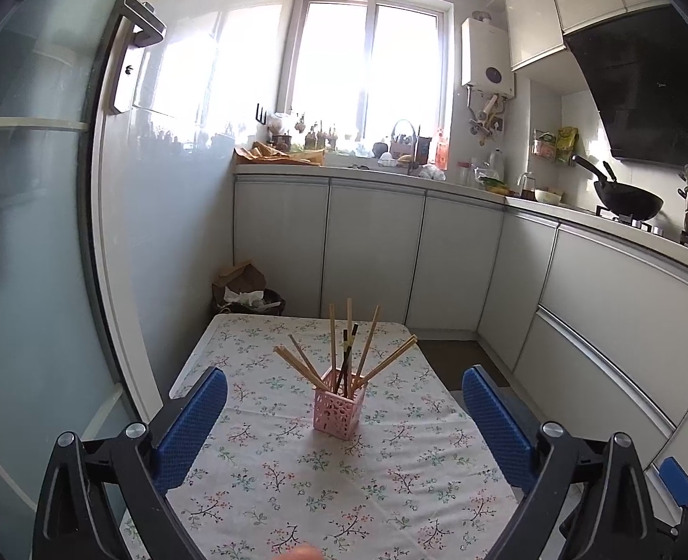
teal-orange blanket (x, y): not found
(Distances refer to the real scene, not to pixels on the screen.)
distance point (250, 153) to point (399, 482): 129.0 cm
range point (425, 288) to point (521, 414): 126.7 cm
further back: the pink perforated holder at (338, 404) or point (351, 215): point (351, 215)
closer to camera (point (126, 219) vs the floral tablecloth at (300, 490)): the floral tablecloth at (300, 490)
